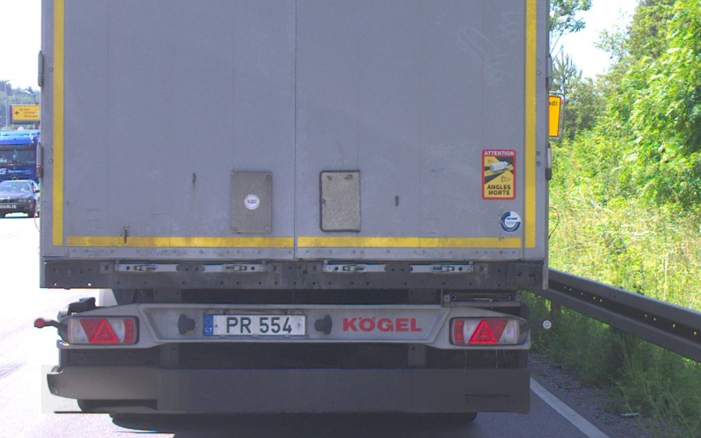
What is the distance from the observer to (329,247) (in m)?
9.64

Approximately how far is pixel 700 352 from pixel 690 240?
16.3 m

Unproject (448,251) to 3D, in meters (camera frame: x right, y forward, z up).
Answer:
(0.49, 9.71, -0.16)

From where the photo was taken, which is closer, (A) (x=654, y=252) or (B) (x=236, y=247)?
(B) (x=236, y=247)

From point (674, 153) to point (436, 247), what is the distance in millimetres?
24771

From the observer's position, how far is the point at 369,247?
964 cm

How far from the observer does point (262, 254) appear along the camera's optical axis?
9.62 m

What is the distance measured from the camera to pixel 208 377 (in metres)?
10.7

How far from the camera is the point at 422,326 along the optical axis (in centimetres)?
992

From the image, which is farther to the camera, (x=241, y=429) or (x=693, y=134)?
(x=693, y=134)

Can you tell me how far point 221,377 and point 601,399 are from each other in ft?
15.4

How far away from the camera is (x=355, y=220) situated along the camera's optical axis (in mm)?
9860

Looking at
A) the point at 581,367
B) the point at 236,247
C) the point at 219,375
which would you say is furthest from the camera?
the point at 581,367

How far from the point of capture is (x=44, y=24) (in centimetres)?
965

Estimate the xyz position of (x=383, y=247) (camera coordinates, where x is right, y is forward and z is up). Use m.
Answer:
(0.16, 9.65, -0.14)

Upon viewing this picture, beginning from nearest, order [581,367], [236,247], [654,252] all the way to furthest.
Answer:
[236,247]
[581,367]
[654,252]

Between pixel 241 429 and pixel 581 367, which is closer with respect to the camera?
pixel 241 429

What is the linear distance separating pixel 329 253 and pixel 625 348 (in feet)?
19.4

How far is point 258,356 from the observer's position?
10.9 metres

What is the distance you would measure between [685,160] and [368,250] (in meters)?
24.9

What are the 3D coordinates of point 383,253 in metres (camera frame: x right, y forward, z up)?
(0.16, 9.65, -0.17)

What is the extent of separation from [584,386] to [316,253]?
635cm

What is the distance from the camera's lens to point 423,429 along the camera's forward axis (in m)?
12.5
